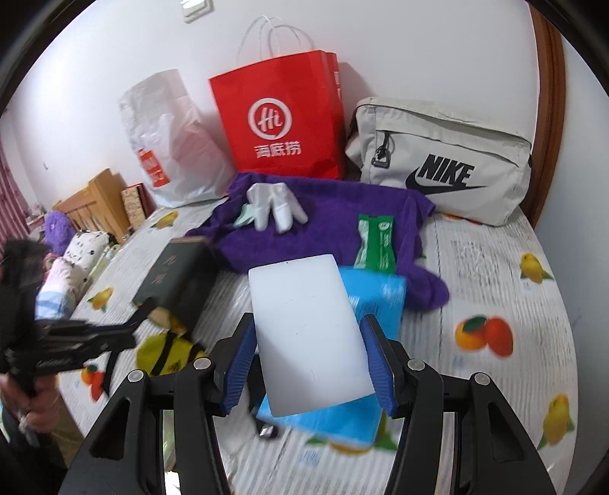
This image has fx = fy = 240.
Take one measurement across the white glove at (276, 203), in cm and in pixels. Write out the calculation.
True size ≈ 7.9 cm
Edges: (271, 183), (284, 232)
Size in pixels = sqrt((284 - 271)^2 + (232 - 183)^2) = 51 px
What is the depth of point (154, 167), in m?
0.402
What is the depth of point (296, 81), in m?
0.313
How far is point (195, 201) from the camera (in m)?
0.487
